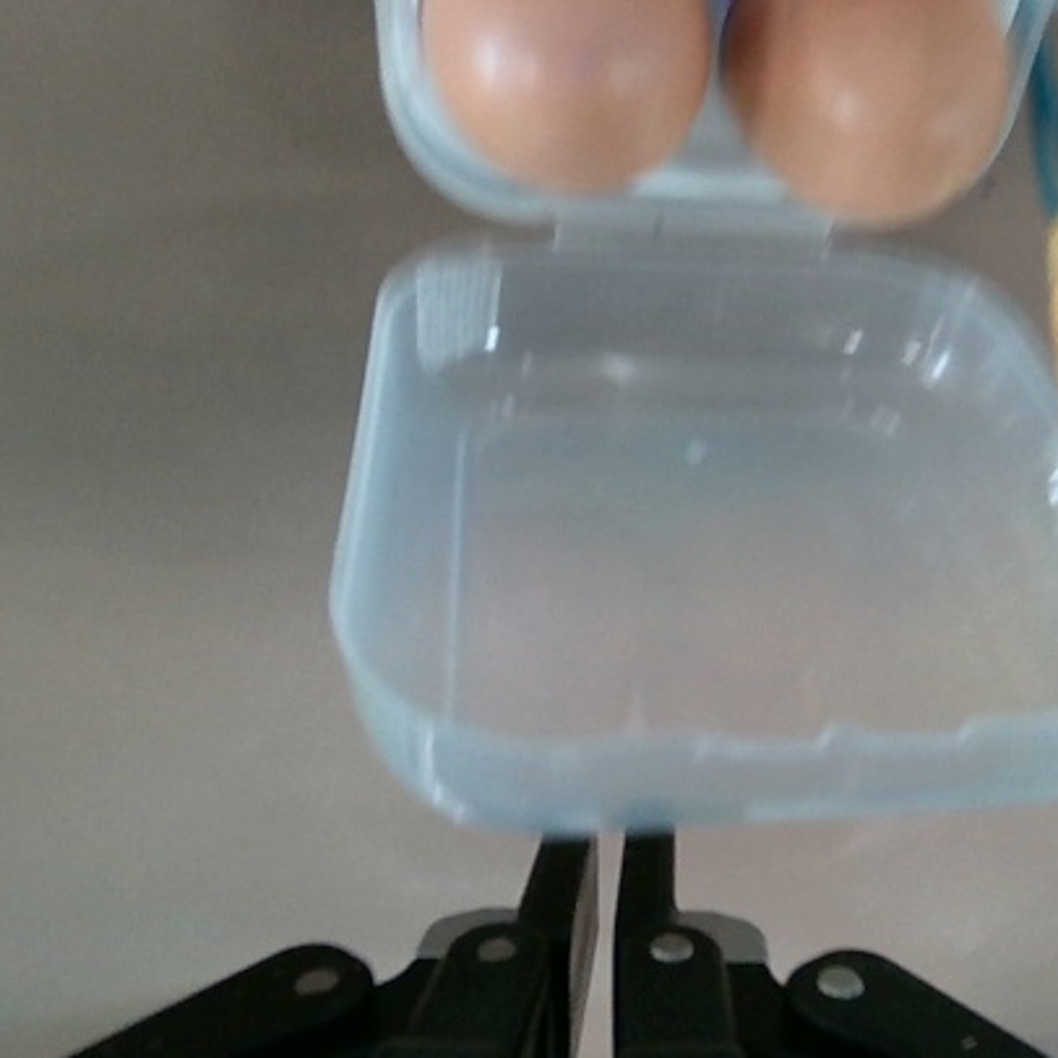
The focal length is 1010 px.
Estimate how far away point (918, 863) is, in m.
0.450
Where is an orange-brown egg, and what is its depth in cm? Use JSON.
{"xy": [566, 11], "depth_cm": 14.0}
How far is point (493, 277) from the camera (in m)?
0.207
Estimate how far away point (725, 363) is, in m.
0.233
